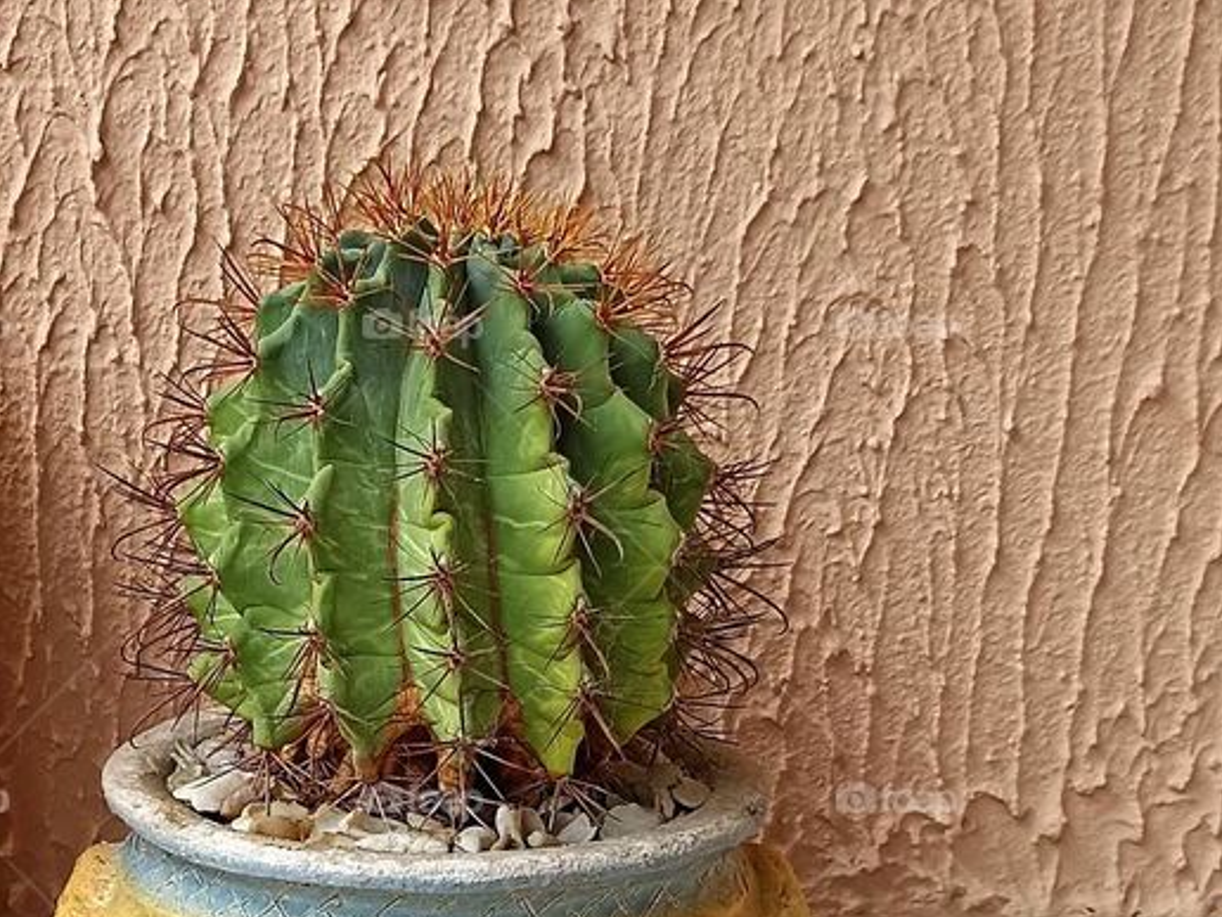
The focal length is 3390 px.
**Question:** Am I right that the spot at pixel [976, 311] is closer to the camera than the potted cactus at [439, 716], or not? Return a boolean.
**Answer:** false

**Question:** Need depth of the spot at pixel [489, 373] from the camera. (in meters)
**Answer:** 1.099 m from the camera.

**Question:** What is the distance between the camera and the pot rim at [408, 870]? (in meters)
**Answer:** That's 1.098 m.

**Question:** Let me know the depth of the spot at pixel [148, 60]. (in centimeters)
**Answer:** 130.3 cm.

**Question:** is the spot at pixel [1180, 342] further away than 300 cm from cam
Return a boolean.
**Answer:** false

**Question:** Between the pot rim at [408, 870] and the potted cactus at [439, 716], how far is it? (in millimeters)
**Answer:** That's roughly 52 mm.

